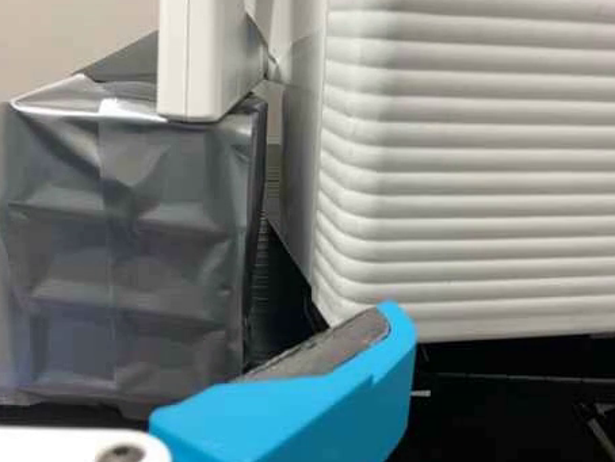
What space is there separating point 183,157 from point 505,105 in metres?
0.10

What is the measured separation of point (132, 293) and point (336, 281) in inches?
3.03

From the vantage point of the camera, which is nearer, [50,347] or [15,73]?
[50,347]

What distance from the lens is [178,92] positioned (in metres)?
0.19

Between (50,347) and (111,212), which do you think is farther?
(50,347)

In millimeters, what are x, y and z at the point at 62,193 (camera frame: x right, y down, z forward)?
(-84, -13, 205)

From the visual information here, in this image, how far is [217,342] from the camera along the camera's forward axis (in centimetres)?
22.5

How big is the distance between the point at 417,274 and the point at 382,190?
0.105 ft

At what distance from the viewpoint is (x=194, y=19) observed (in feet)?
0.61

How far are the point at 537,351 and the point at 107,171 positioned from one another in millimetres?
211

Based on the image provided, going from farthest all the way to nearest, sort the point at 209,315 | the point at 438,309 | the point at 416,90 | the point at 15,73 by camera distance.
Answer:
the point at 15,73 → the point at 209,315 → the point at 438,309 → the point at 416,90

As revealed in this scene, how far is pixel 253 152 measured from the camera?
8.04 inches

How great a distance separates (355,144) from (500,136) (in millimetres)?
45

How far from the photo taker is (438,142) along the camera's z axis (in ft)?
0.60

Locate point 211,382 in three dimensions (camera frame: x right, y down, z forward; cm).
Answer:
(-3.8, 6.0, 23.2)

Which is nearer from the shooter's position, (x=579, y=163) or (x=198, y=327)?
(x=579, y=163)

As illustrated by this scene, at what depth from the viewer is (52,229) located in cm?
21.0

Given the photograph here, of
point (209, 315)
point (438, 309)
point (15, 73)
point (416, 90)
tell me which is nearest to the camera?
point (416, 90)

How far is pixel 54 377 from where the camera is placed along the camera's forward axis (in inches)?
9.13

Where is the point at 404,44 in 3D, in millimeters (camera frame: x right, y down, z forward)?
(28, -54, 173)

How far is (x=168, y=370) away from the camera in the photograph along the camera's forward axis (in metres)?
0.23

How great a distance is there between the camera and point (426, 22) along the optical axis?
0.17 m

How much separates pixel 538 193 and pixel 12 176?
0.17 meters
